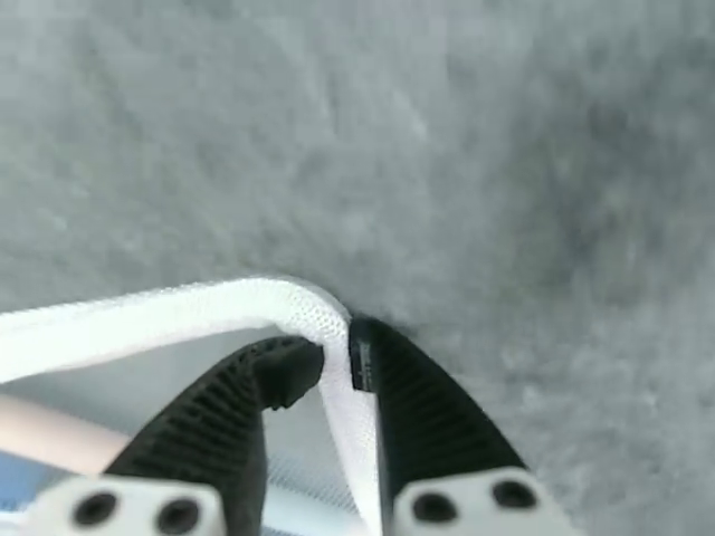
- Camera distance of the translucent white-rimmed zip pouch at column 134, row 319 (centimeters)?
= 11.1
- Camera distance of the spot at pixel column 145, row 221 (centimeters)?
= 9.5
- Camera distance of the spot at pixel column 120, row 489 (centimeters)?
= 7.4
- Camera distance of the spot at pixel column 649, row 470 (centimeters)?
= 13.6
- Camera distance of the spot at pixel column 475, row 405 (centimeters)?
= 9.3
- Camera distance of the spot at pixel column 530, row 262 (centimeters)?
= 9.7
